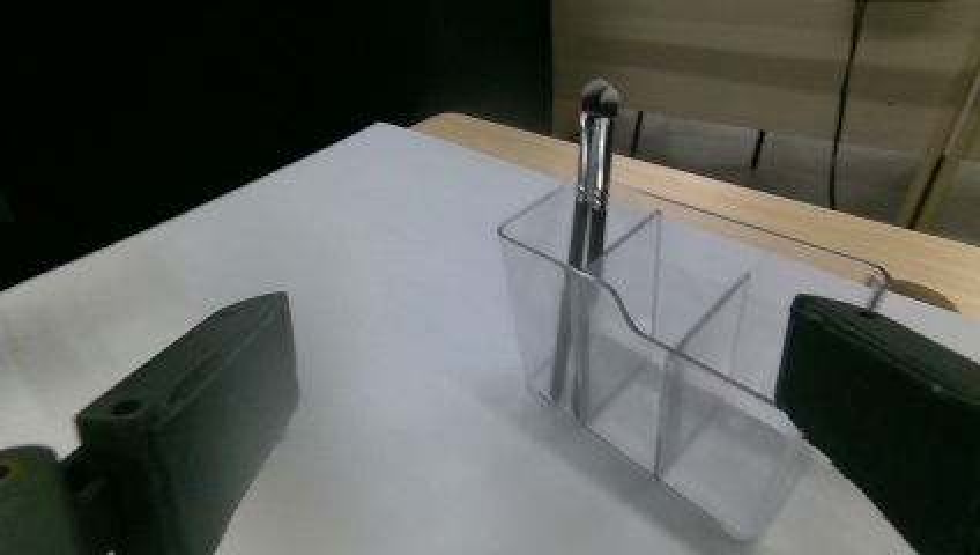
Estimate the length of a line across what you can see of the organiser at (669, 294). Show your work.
Actual size ≈ 11.5 cm
Edges: (606, 446), (713, 212)
Size in the image = √((713 − 606)² + (446 − 212)²) = 257 px
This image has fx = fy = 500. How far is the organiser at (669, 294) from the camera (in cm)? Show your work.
Depth = focal length × actual size ÷ size in the image = 500 × 11.5 ÷ 257 = 22.4 cm
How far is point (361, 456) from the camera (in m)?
0.253
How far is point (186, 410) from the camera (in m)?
0.061
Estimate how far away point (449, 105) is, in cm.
110.8
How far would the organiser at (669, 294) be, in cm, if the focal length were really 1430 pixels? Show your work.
Depth = focal length × actual size ÷ size in the image = 1430 × 11.5 ÷ 257 = 64.0 cm
